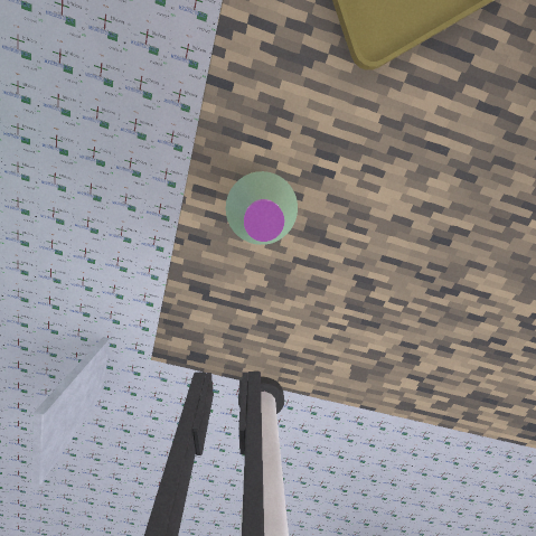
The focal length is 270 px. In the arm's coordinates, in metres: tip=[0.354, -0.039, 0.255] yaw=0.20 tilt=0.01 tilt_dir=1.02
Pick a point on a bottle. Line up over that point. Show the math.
Bottle: pixel (262, 212)
Where the gripper would land: (247, 222)
Error right in the image ~ 0.016 m
Error up in the image ~ 0.046 m
Image right, in the arm's axes = (cos(yaw), sin(yaw)) = (cos(0.20), sin(0.20)) = (0.980, 0.199)
Image up, in the arm's axes = (-sin(yaw), cos(yaw)) = (-0.199, 0.980)
Move = error right * image right + error up * image up = 0.016 * (0.980, 0.199) + 0.046 * (-0.199, 0.980) = (0.007, 0.048) m
Target = tip + move = (0.354, -0.039) + (0.007, 0.048) = (0.361, 0.009) m
Length of the move = sqrt(0.007**2 + 0.048**2) = 0.049 m
Lined up before the move (within 0.02 m)? 0.049 >= 0.02, so no
